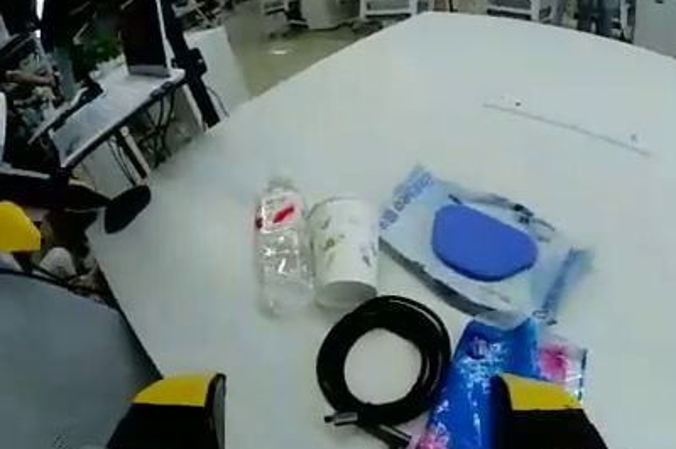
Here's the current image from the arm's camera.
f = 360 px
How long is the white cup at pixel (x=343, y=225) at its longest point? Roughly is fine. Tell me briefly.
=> Estimated 10 centimeters.
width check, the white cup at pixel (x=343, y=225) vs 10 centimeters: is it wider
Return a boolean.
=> false
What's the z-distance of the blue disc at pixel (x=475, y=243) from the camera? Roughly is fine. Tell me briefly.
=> Maybe 32 centimeters.
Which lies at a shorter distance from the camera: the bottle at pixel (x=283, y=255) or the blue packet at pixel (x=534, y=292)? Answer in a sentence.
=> The blue packet is nearer.
